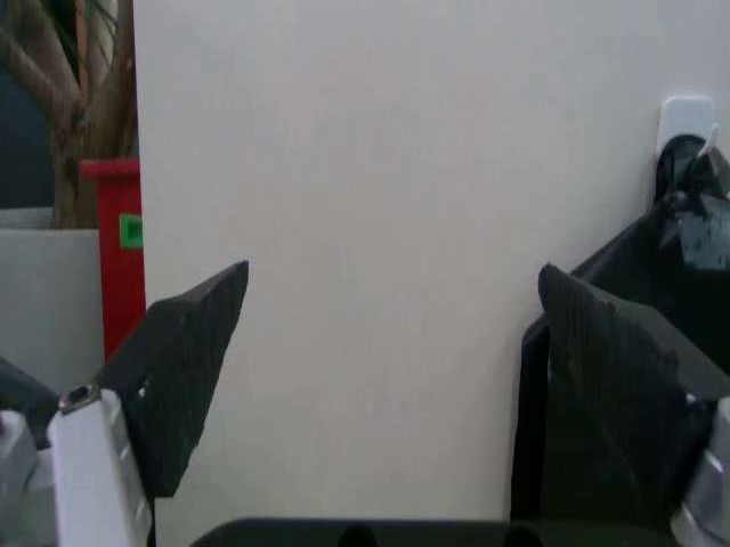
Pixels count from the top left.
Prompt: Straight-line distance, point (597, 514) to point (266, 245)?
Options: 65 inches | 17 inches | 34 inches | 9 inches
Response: 17 inches

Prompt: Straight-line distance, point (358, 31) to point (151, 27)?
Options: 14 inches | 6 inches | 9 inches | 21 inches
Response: 9 inches

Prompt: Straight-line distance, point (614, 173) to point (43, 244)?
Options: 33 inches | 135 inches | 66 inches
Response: 33 inches

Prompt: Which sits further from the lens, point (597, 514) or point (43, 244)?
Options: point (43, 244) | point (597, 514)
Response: point (43, 244)

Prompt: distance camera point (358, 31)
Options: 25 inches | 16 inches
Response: 16 inches

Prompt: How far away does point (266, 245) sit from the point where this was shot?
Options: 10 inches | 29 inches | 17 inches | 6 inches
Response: 17 inches

